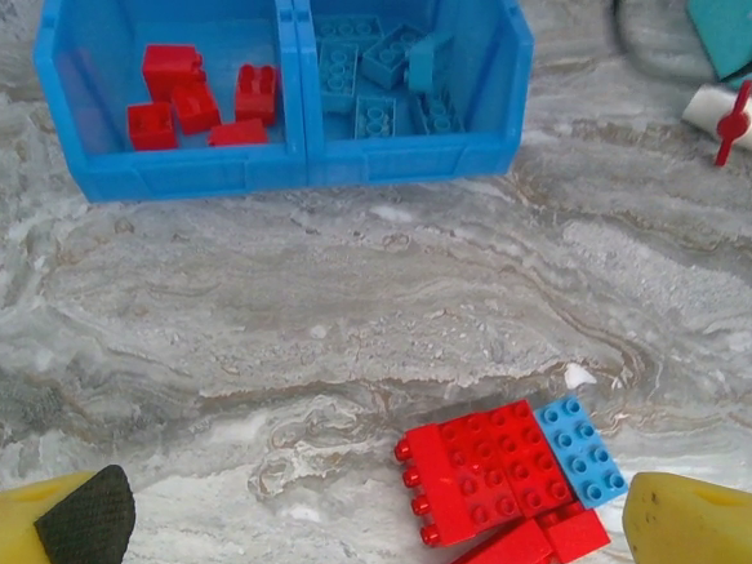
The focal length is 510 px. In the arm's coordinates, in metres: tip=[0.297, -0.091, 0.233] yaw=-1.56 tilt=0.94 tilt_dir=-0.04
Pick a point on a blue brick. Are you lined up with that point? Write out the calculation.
Blue brick: pixel (590, 470)
Going straight down, the gripper lands at: (346, 555)
Error right in the picture ≈ 0.142 m
Error up in the picture ≈ 0.045 m
Picture right, in the arm's axes = (cos(yaw), sin(yaw)) = (cos(-1.56), sin(-1.56)) = (0.011, -1.000)
Picture up, in the arm's axes = (-sin(yaw), cos(yaw)) = (1.000, 0.011)
Move = error right · picture right + error up · picture up = 0.142 · (0.011, -1.000) + 0.045 · (1.000, 0.011) = (0.047, -0.142) m
Target = tip + move = (0.297, -0.091) + (0.047, -0.142) = (0.344, -0.233) m
Distance to move = √(0.047² + (-0.142)²) = 0.150 m
Lined up (within 0.02 m)? 0.150 ≥ 0.02, so no
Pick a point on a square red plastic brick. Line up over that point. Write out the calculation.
Square red plastic brick: pixel (197, 112)
Going straight down, the gripper lands at: (346, 555)
Error right in the picture ≈ -0.125 m
Error up in the picture ≈ 0.310 m
Picture right, in the arm's axes = (cos(yaw), sin(yaw)) = (cos(-1.56), sin(-1.56)) = (0.011, -1.000)
Picture up, in the arm's axes = (-sin(yaw), cos(yaw)) = (1.000, 0.011)
Move = error right · picture right + error up · picture up = -0.125 · (0.011, -1.000) + 0.310 · (1.000, 0.011) = (0.309, 0.128) m
Target = tip + move = (0.297, -0.091) + (0.309, 0.128) = (0.606, 0.037) m
Distance to move = √(0.309² + 0.128²) = 0.334 m
Lined up before the move (within 0.02 m)? 0.334 ≥ 0.02, so no
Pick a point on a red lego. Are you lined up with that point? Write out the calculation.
Red lego: pixel (254, 100)
Going straight down, the gripper lands at: (346, 555)
Error right in the picture ≈ -0.082 m
Error up in the picture ≈ 0.330 m
Picture right, in the arm's axes = (cos(yaw), sin(yaw)) = (cos(-1.56), sin(-1.56)) = (0.011, -1.000)
Picture up, in the arm's axes = (-sin(yaw), cos(yaw)) = (1.000, 0.011)
Move = error right · picture right + error up · picture up = -0.082 · (0.011, -1.000) + 0.330 · (1.000, 0.011) = (0.329, 0.086) m
Target = tip + move = (0.297, -0.091) + (0.329, 0.086) = (0.626, -0.005) m
Distance to move = √(0.329² + 0.086²) = 0.340 m
Lined up (within 0.02 m)? 0.340 ≥ 0.02, so no
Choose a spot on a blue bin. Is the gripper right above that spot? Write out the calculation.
Blue bin: pixel (92, 41)
Going straight down, the gripper lands at: (346, 555)
Error right in the picture ≈ -0.188 m
Error up in the picture ≈ 0.318 m
Picture right, in the arm's axes = (cos(yaw), sin(yaw)) = (cos(-1.56), sin(-1.56)) = (0.011, -1.000)
Picture up, in the arm's axes = (-sin(yaw), cos(yaw)) = (1.000, 0.011)
Move = error right · picture right + error up · picture up = -0.188 · (0.011, -1.000) + 0.318 · (1.000, 0.011) = (0.316, 0.191) m
Target = tip + move = (0.297, -0.091) + (0.316, 0.191) = (0.613, 0.100) m
Distance to move = √(0.316² + 0.191²) = 0.369 m
Lined up (within 0.02 m)? 0.369 ≥ 0.02, so no
